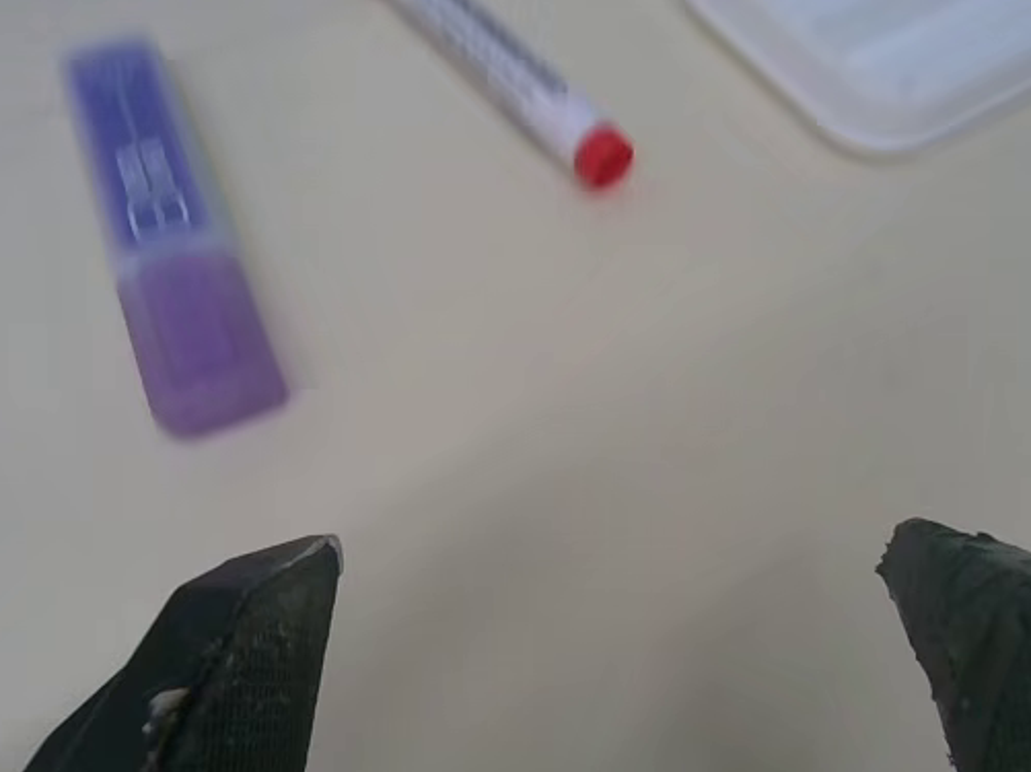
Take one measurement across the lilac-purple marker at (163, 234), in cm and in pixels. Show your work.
True span ≈ 2.8 cm
Opposite edges: (110, 253), (225, 213)
Span in the image = √((225 - 110)² + (253 - 213)²) = 122 px
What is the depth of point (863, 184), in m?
0.21
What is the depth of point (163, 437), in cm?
17.4
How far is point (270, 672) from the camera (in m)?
0.08
